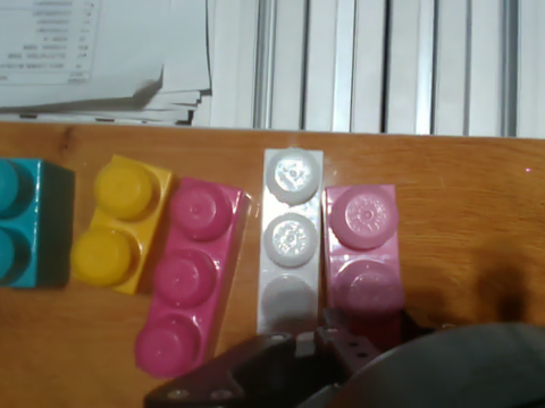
Q1. How far into the scene is point (19,172), counting from the camera?
1: 16.9 centimetres
2: 24.3 centimetres
A1. 2

Q2. Now find how far point (19,172) is from point (263,120).
1: 12.7 centimetres
2: 6.3 centimetres
3: 25.6 centimetres
4: 3.1 centimetres
A2. 1

Q3. Depth reading at point (58,356)?
1: 14.1 centimetres
2: 28.4 centimetres
3: 7.0 centimetres
4: 3.5 centimetres
A3. 2

